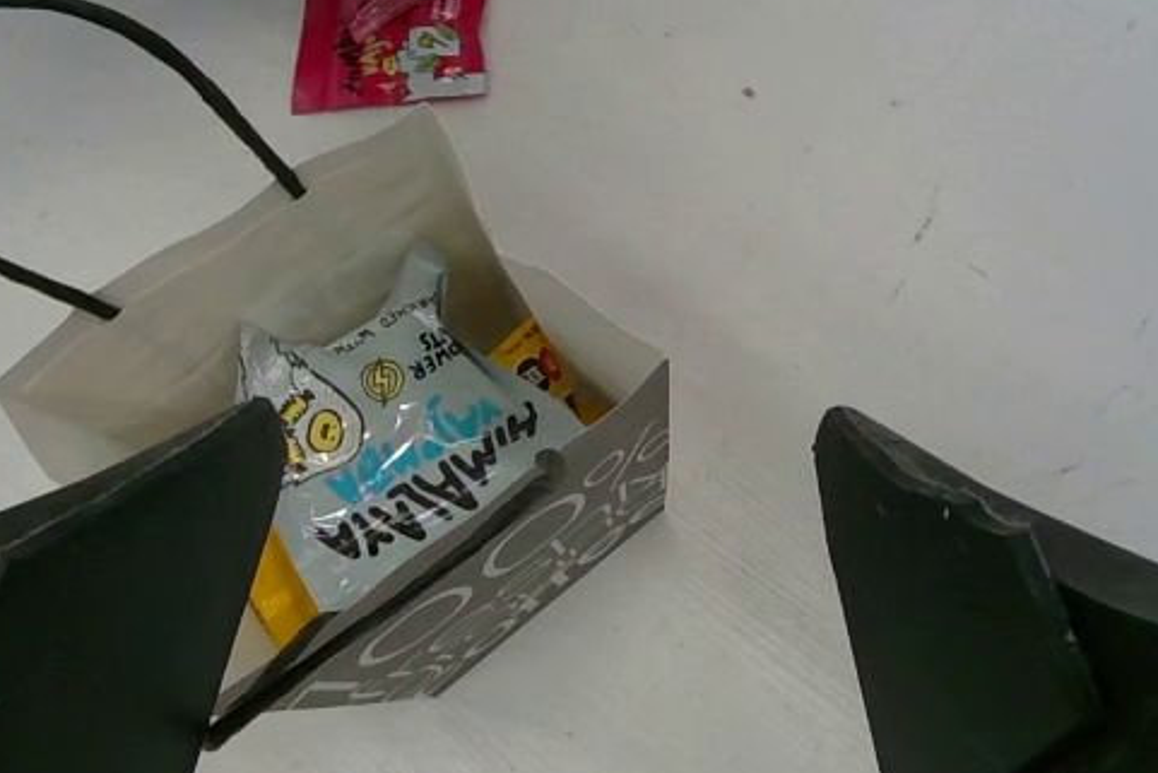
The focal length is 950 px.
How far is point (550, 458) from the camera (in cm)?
21.6
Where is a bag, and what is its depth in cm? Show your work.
Pixel: (136, 369)
Edge pixels: (25, 439), (449, 146)
Size in pixels = √((449 − 25)² + (439 − 146)²) = 515 px
True size ≈ 12.4 cm
Depth = focal length × true size / size in pixels = 950 × 12.4 / 515 = 22.9 cm
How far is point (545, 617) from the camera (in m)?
0.405
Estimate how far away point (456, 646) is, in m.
0.333
